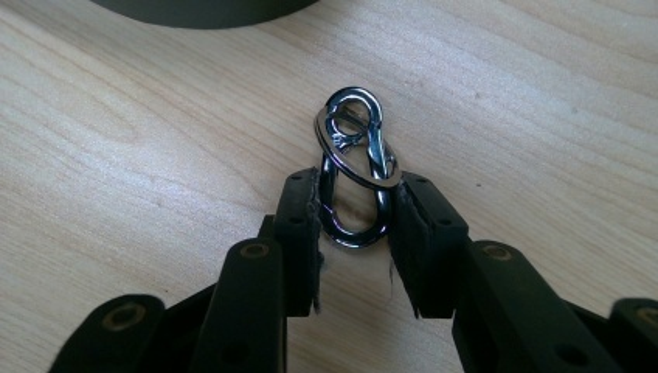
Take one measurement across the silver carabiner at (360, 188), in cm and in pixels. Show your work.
Real size ~ 4.6 cm
Opposite edges: (355, 87), (363, 245)
Size in pixels = sqrt((363 - 355)**2 + (245 - 87)**2) = 158 px
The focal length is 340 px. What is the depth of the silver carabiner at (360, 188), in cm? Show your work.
Depth = focal length * real size / size in pixels = 340 * 4.6 / 158 = 9.9 cm
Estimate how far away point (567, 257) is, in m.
0.115
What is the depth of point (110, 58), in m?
0.105
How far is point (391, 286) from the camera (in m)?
0.115
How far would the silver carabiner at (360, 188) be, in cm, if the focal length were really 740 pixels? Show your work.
Depth = focal length * real size / size in pixels = 740 * 4.6 / 158 = 21.5 cm
